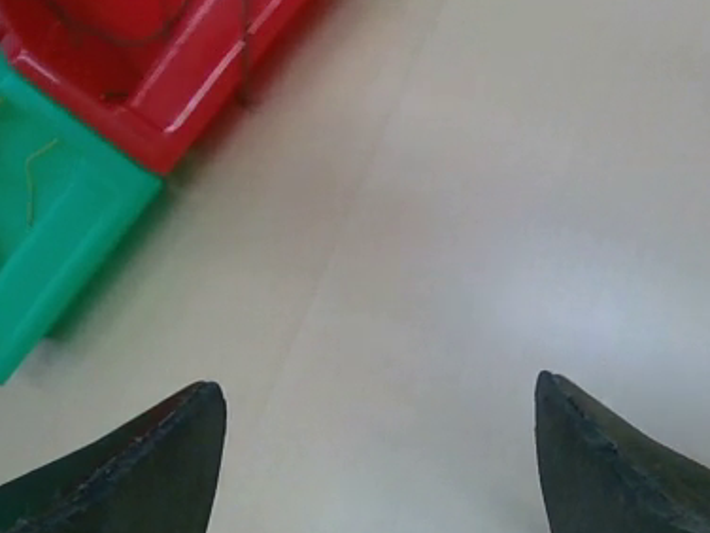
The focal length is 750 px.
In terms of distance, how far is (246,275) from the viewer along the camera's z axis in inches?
12.31

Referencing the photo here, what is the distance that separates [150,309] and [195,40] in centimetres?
11.8

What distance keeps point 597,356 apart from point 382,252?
90 mm

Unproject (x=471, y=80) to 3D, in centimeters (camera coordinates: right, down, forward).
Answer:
(4.3, -6.9, 27.7)

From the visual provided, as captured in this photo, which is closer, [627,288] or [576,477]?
[576,477]

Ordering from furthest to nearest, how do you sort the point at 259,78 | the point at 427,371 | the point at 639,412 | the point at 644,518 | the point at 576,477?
the point at 259,78 > the point at 427,371 > the point at 639,412 > the point at 576,477 > the point at 644,518

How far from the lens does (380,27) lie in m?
0.309

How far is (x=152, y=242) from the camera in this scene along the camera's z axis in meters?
0.351

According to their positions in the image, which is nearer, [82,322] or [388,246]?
[388,246]

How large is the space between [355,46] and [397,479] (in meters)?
0.175

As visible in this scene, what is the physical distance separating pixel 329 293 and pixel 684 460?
20.0 cm

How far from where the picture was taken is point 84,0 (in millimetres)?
423

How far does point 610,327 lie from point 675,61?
0.291 ft

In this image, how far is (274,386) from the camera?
0.949 ft

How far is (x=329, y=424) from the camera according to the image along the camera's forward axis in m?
0.271

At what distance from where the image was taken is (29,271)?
0.325 m

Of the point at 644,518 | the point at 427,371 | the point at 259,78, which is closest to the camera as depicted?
the point at 644,518

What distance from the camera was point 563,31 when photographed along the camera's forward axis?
0.261 meters

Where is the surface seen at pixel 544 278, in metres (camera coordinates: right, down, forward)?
(0.062, 0.004, 0.240)

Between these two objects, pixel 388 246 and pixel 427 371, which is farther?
pixel 388 246

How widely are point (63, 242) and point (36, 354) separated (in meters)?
0.084

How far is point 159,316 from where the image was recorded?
13.20 inches

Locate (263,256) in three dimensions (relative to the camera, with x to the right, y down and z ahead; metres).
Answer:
(-0.037, -0.004, 0.310)
